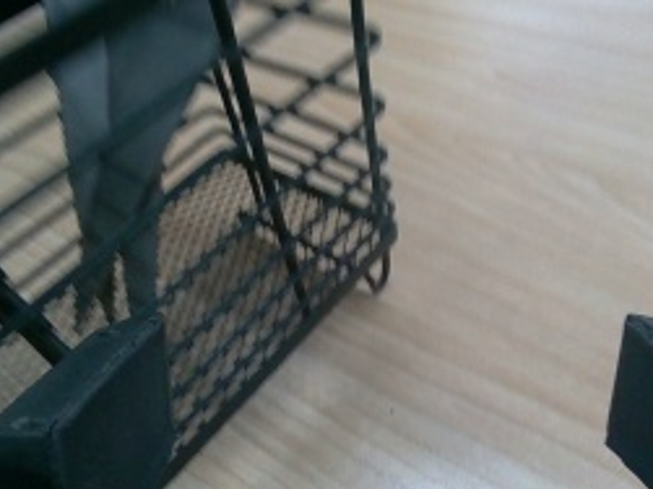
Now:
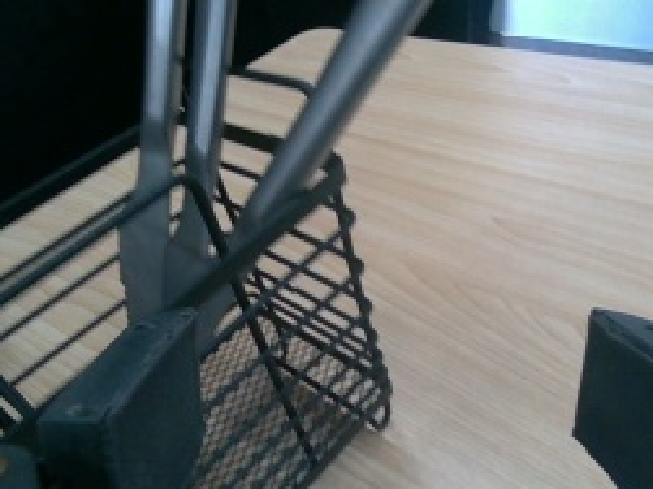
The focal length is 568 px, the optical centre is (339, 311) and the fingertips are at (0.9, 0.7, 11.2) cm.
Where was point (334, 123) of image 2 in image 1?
out of view
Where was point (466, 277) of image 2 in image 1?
[469, 131]
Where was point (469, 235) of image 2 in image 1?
[469, 88]
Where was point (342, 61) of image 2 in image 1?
out of view
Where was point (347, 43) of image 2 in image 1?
out of view
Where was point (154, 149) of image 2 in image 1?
out of view
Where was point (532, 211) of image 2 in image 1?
[537, 64]
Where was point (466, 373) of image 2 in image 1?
[474, 230]
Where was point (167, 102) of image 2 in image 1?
out of view
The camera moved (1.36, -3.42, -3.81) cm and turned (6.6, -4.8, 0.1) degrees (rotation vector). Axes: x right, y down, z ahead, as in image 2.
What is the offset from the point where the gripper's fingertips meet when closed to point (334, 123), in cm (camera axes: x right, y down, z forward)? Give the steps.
Same point in image 1: out of view, so can't triangulate
Depth by eye: about 13.0 cm
Right of the camera = (x - centre x) * depth / focal length = (334 - 339) * 13.0 / 568 = -0.1 cm
Down from the camera = (y - centre y) * depth / focal length = (123 - 311) * 13.0 / 568 = -4.3 cm
From the fingertips = (right, down, depth) - fingertips = (-0.1, -4.3, 13.0) - (0.9, 0.7, 11.2) = (-1.0, -5.0, 1.8) cm
Would the fingertips close on that exact spot? no
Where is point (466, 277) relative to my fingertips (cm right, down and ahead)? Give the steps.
Same point in image 1: (469, 131)
Lens distortion: small
With the camera's turn undone = (469, 131) rotated by (-6.6, 4.8, -0.1) degrees = (515, 197)
Disparity in y = 197 - 277 = -80 px
Pixels from centre = 197 - 311 = -114 px
Depth = (focal length * move down - pixels from centre * move ahead) / disparity = (568 * (-3.42) - (-114) * (-3.81)) / (-80) = (-1942.56 - 434.34) / (-80) = -2376.9 / (-80) = 29.7 cm
Right of the camera = (x - centre x) * depth / focal length = (466 - 339) * 29.7 / 568 = 6.6 cm
Down from the camera = (y - centre y) * depth / focal length = (277 - 311) * 29.7 / 568 = -1.8 cm
From the fingertips = (right, down, depth) - fingertips = (6.6, -1.8, 29.7) - (0.9, 0.7, 11.2) = (5.7, -2.5, 18.5) cm
Would the fingertips close on that exact spot? no
